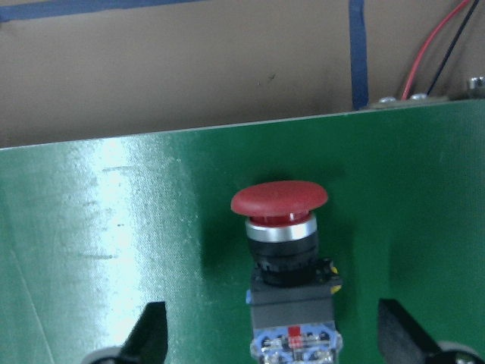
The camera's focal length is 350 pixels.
Question: Measure how far the red mushroom-capped push button is from the gripper's fingertips.
Answer: approx. 51 millimeters

